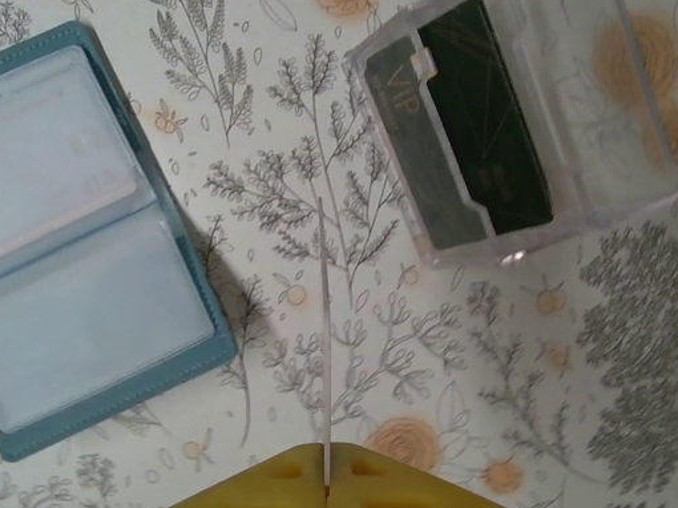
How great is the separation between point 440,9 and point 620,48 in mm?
110

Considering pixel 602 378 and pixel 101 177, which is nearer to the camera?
pixel 101 177

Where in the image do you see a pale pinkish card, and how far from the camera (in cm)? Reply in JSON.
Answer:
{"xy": [23, 180], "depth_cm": 21.0}

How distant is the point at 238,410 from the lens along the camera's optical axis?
242 mm

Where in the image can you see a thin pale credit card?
[327,366]

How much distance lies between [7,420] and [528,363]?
0.777ft

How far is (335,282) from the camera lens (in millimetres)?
243

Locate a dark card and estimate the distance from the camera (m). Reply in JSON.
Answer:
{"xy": [476, 113], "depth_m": 0.204}

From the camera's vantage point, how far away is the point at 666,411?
27.5 cm

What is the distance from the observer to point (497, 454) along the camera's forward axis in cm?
26.4

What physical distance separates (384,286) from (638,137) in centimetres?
14.3

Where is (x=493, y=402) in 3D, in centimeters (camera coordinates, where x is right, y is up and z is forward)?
(7.8, -7.5, 26.1)

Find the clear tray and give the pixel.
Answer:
(515,113)

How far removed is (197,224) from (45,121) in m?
0.07

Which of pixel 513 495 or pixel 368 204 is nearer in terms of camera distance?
pixel 368 204

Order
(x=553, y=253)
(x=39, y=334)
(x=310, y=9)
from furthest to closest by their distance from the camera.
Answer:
(x=553, y=253) > (x=310, y=9) > (x=39, y=334)

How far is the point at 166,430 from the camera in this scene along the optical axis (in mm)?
238

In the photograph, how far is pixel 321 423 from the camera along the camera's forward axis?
0.816 feet

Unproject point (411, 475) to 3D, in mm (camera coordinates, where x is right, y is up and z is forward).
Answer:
(11, -33, 77)

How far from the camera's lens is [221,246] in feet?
0.77

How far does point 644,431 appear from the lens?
0.28 m
